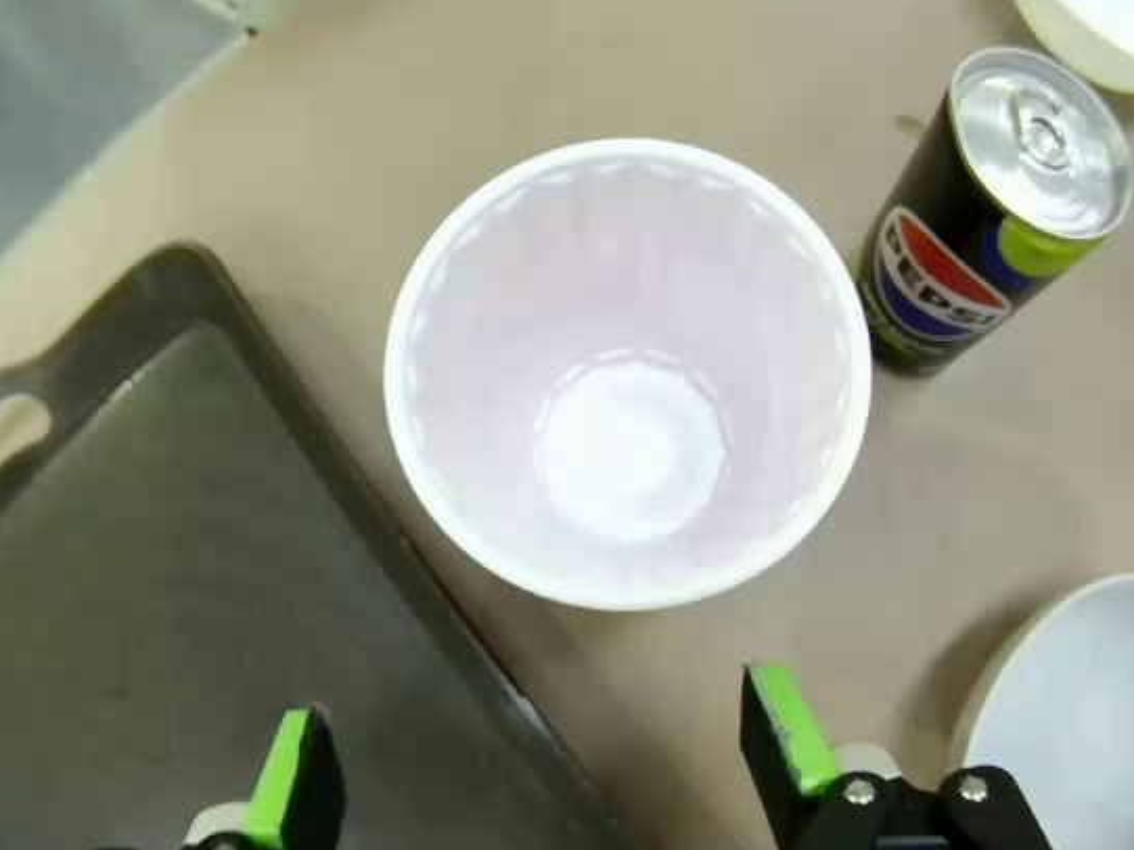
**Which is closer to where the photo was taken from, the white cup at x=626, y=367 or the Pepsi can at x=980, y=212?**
the Pepsi can

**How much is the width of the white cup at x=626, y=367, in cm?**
approximately 9.7 cm

